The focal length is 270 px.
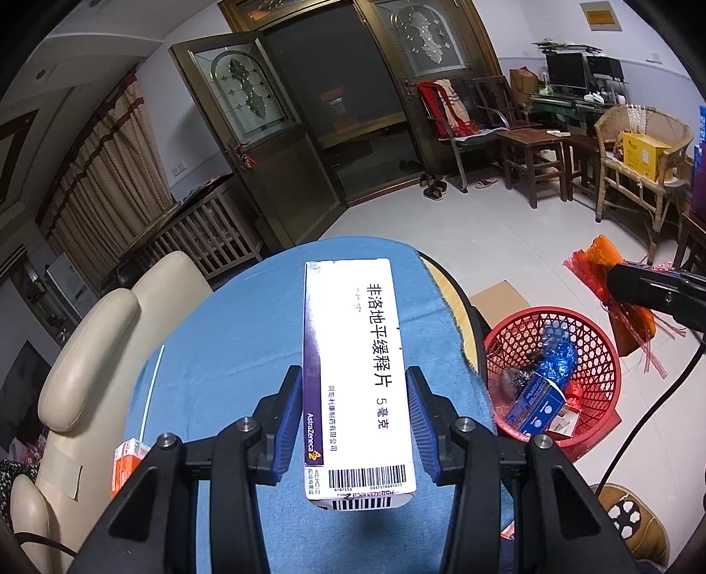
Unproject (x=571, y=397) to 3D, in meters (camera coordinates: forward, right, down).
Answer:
(0.301, 0.348, 0.168)

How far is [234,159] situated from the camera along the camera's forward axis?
159.4cm

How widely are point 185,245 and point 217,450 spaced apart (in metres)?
2.486

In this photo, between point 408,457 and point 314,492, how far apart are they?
36 millimetres

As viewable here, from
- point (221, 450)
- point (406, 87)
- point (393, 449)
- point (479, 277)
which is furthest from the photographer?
point (406, 87)

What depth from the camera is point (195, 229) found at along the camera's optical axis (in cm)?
197.2

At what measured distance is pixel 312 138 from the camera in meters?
2.184

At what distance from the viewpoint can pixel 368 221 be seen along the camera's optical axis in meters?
2.239

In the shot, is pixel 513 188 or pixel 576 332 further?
pixel 513 188

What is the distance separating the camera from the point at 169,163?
7.039ft

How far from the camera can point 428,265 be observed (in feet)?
1.608

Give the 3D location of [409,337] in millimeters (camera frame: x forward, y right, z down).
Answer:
(379, 81, 72)

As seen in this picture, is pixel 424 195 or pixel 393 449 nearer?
pixel 393 449

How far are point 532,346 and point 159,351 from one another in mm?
951

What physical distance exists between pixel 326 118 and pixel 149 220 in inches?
87.65

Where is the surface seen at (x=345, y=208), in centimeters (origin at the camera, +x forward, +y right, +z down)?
(262.7, -7.4, -78.0)

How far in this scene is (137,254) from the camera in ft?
6.604

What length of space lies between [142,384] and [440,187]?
7.897ft

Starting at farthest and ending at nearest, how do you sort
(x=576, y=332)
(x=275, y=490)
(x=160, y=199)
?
1. (x=160, y=199)
2. (x=576, y=332)
3. (x=275, y=490)

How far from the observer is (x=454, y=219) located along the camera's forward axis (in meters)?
1.771

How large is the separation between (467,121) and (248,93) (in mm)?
1840

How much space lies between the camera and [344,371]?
0.338ft

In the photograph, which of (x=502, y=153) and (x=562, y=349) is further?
(x=502, y=153)
